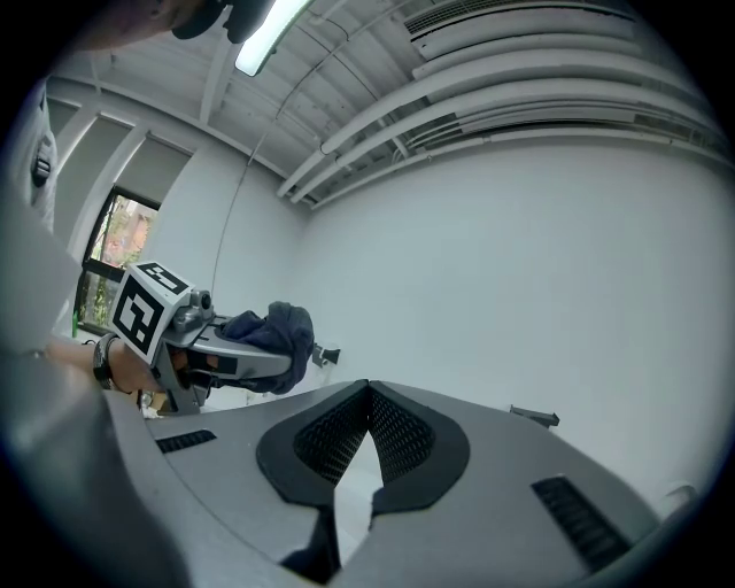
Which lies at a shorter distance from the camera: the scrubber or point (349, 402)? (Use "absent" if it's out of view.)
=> absent
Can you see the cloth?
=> Yes
